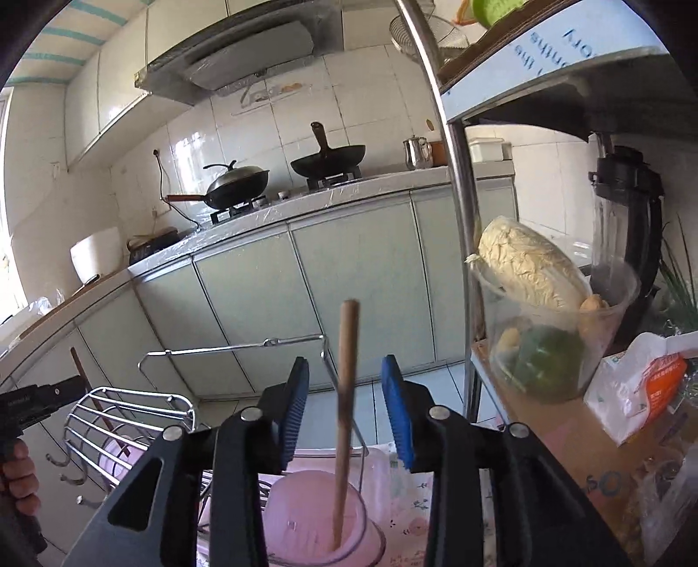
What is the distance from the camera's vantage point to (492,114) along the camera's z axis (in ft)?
0.75

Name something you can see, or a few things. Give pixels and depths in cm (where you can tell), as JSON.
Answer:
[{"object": "pink cup", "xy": [314, 519], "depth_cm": 10.8}, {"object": "wire rack", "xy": [127, 419]}]

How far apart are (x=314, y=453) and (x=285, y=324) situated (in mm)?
688

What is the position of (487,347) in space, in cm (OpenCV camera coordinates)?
(22.0, 7.9, 37.9)

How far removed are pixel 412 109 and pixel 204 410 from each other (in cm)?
183.4

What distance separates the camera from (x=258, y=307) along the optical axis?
927 mm

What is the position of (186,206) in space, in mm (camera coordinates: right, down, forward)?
(-945, -530, 1306)

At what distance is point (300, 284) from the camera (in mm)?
888

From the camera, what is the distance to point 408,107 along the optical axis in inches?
42.73

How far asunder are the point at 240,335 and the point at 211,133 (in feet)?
3.61

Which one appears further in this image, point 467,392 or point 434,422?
point 467,392

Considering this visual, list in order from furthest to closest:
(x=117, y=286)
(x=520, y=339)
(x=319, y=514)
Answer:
1. (x=117, y=286)
2. (x=520, y=339)
3. (x=319, y=514)

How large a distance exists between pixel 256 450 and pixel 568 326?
0.35 meters

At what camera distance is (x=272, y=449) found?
6.5 cm

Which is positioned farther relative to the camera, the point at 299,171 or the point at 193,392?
the point at 193,392

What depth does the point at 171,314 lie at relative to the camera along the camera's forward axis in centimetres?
94.9

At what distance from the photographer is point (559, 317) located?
0.26 meters

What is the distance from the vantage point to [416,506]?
21.8 centimetres
